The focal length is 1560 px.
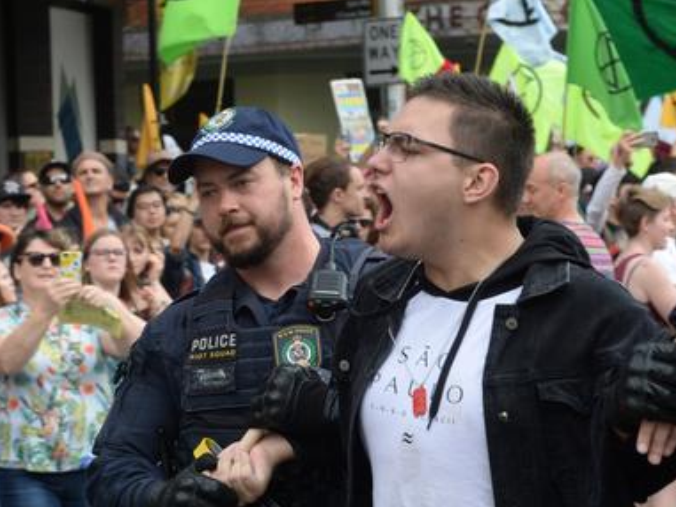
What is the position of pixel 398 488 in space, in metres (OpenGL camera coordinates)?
(0.12, -0.46, -3.03)

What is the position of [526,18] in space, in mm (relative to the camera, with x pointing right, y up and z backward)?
(1614, 2017, -13372)

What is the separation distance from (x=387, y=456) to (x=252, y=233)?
3.34 ft

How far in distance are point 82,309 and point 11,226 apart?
410cm

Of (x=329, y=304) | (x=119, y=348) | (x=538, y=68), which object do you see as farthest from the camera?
(x=538, y=68)

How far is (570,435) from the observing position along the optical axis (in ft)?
9.52

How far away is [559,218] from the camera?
7526 mm

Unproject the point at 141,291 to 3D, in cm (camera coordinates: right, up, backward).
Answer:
(-93, -18, -736)

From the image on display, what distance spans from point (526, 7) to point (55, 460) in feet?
26.3

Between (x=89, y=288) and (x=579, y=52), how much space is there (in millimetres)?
5567

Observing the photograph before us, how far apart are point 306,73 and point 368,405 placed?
2329 centimetres

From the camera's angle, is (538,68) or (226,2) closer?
(226,2)

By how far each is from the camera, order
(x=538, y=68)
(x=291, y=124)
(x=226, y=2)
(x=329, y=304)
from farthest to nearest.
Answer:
1. (x=291, y=124)
2. (x=538, y=68)
3. (x=226, y=2)
4. (x=329, y=304)

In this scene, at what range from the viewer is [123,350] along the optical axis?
21.0ft

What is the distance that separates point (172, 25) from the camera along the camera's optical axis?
10.2 metres

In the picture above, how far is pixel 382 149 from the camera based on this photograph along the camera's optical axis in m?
3.23

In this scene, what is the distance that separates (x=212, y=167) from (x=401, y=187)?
2.95 feet

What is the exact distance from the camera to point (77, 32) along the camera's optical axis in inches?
646

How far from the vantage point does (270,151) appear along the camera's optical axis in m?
3.95

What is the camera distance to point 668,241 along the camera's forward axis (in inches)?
375

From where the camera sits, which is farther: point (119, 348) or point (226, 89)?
point (226, 89)

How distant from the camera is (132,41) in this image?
2459 centimetres
